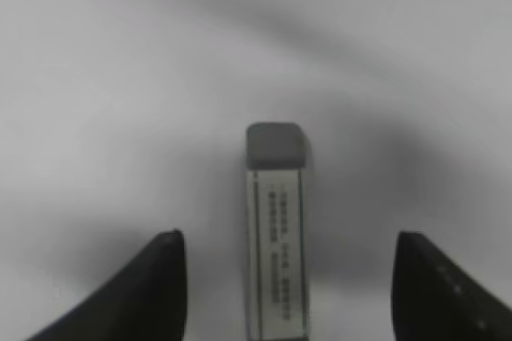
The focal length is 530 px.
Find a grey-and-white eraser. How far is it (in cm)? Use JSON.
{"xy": [275, 145], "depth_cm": 14.3}
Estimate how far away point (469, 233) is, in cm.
15.7
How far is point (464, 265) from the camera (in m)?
0.157
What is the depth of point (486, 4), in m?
0.152
